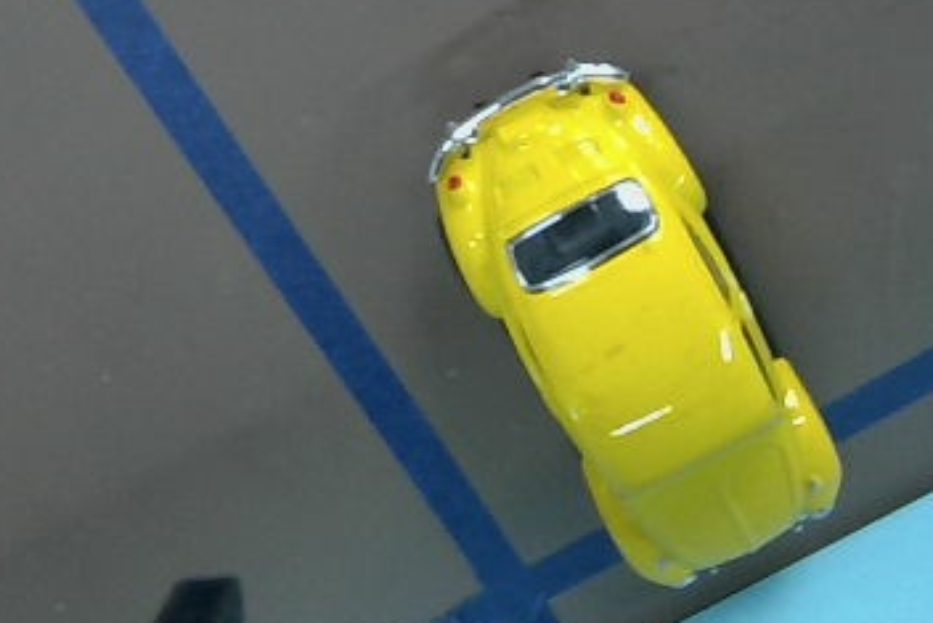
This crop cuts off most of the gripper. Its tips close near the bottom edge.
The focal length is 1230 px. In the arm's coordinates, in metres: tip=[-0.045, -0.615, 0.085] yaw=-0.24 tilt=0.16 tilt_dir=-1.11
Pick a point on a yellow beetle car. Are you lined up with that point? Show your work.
Yellow beetle car: at (571, 194)
Spot straight below the gripper: (558, 428)
Offset right in the image: about 0.004 m
Offset up in the image: about 0.038 m
Image right, in the arm's axes = (cos(yaw), sin(yaw)) = (cos(-0.24), sin(-0.24)) = (0.971, -0.238)
Image up, in the arm's axes = (-sin(yaw), cos(yaw)) = (0.238, 0.971)
Move = offset right * image right + offset up * image up = 0.004 * (0.971, -0.238) + 0.038 * (0.238, 0.971) = (0.013, 0.036) m
Goal = tip + move = (-0.045, -0.615) + (0.013, 0.036) = (-0.032, -0.579) m
Distance to move = sqrt(0.013^2 + 0.036^2) = 0.038 m
Lined up (within 0.02 m)? 0.038 >= 0.02, so no
